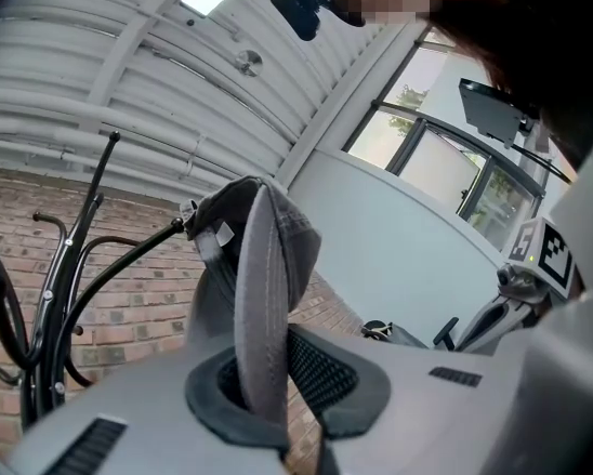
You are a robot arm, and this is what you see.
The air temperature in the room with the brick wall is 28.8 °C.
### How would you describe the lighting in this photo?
Bright daylight, with overexposed windows

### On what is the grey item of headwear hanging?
The grey cap is hanging on an arm of the black coat stand.

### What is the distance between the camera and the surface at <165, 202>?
About 0.952 m.

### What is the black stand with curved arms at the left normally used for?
Hanging coats and hats

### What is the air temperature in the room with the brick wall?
The air temperature in the room is 28.8 °C.

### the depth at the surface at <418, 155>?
About 1.529 m.

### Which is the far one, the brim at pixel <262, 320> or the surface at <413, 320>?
The surface at <413, 320>.

